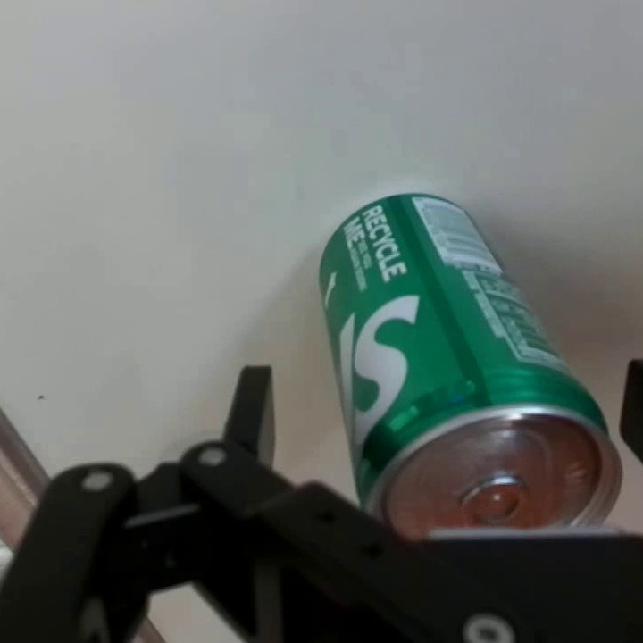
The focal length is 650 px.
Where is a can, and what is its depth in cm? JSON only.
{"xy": [484, 452], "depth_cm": 13.7}
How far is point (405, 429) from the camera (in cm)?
13.7
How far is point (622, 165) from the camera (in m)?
0.213
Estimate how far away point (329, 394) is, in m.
0.259
